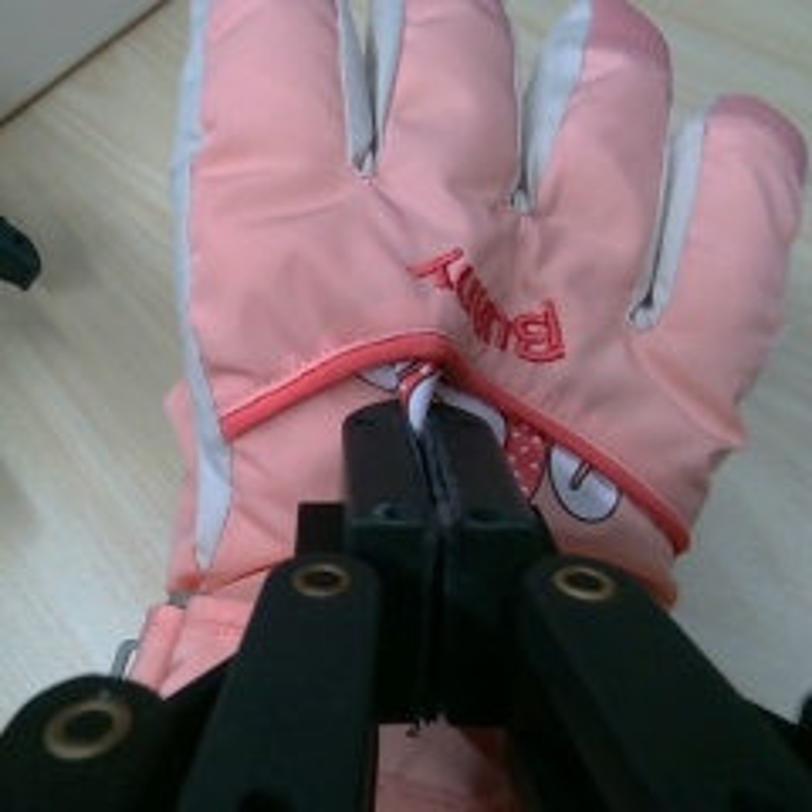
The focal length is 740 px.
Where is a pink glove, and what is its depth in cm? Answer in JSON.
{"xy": [471, 245], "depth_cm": 9.9}
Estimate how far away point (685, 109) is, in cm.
25.0
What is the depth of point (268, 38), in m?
0.10
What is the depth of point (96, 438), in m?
0.25
